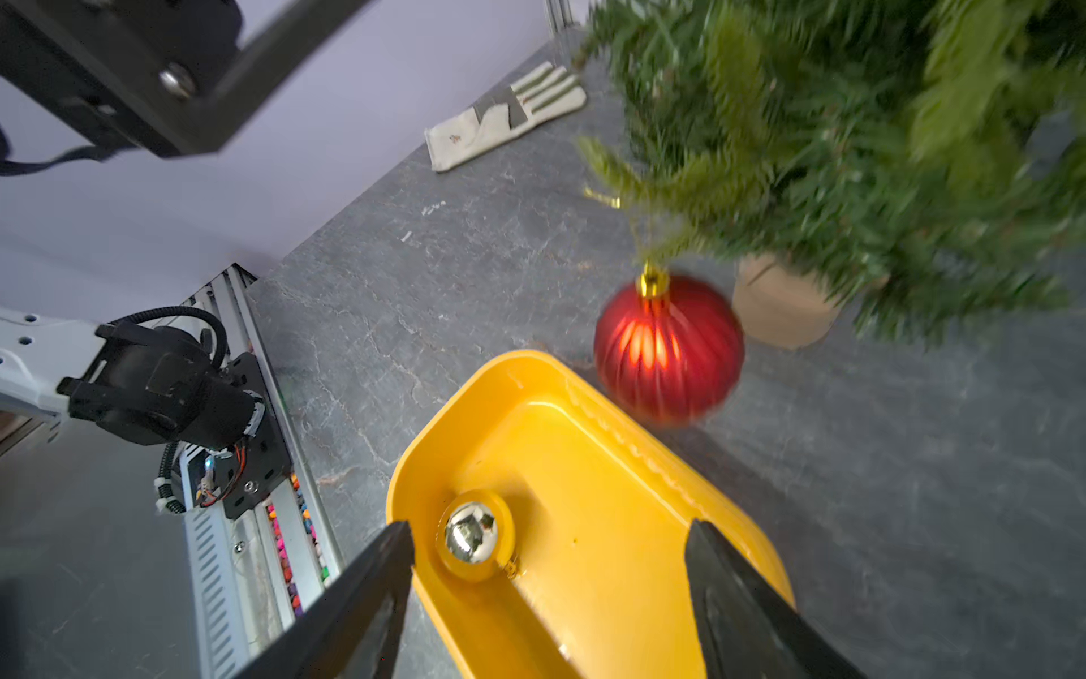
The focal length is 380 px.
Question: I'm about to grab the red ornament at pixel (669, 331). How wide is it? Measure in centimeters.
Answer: 7.1 cm.

